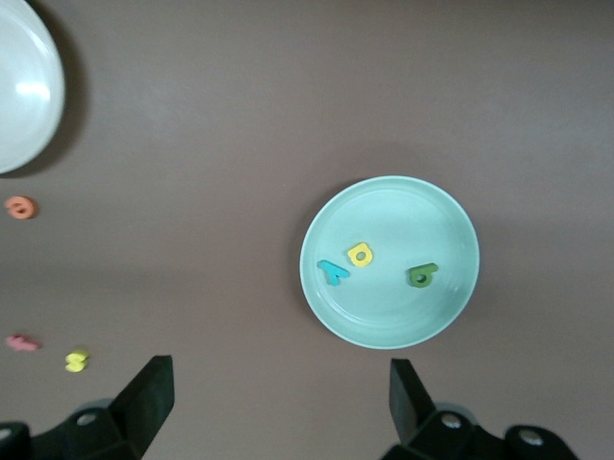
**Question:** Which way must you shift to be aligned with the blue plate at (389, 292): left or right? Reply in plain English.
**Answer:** The side of the gripper that the blue plate at (389, 292) is on is the right.

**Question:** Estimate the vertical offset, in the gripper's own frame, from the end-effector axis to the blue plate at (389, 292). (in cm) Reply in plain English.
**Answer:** The gripper's vertical error to the blue plate at (389, 292), expressed in its own frame, is 4.4 centimeters down.

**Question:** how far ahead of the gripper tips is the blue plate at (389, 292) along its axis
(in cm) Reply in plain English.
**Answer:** The forward offset of the blue plate at (389, 292) from the gripper's fingertips along the gripper's axis is 26.9 centimeters.

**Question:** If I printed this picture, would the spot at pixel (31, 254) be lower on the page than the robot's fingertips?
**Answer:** No.

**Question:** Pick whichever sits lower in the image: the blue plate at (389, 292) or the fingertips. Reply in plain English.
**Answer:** In the image, the fingertips appear lower than the blue plate at (389, 292).

